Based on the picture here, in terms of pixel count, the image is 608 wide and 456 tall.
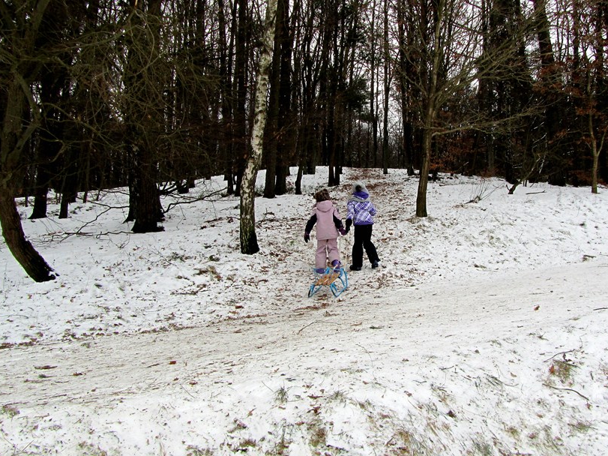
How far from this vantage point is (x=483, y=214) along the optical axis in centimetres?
1100

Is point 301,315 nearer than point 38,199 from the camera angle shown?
Yes

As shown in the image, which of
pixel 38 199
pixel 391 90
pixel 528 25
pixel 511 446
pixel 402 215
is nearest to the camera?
pixel 511 446

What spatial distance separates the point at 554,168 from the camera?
17136mm

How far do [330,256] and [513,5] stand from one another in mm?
9501

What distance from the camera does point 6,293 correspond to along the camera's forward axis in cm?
690

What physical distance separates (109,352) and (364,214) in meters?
5.31

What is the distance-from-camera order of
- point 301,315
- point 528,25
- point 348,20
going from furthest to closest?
point 348,20, point 528,25, point 301,315

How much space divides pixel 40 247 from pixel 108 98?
215 inches

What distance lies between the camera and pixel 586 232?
9939 mm

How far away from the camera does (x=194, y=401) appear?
3.13m

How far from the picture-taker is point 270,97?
17.2 m

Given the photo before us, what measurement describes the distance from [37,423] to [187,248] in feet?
20.7

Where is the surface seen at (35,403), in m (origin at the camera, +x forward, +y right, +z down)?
(3.36, -2.22, 1.46)

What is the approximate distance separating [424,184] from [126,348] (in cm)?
905

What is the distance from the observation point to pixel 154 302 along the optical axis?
688cm

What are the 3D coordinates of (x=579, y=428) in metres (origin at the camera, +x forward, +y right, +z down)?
(2.82, 2.18, 1.58)

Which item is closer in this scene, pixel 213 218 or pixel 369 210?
pixel 369 210

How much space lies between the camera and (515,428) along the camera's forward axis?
2844 millimetres

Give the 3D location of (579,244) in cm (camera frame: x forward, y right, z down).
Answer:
(941, 725, 44)

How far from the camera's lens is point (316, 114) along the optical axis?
61.3 ft

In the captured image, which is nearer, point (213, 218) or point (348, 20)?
point (213, 218)

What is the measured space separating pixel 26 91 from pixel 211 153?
19.7 ft
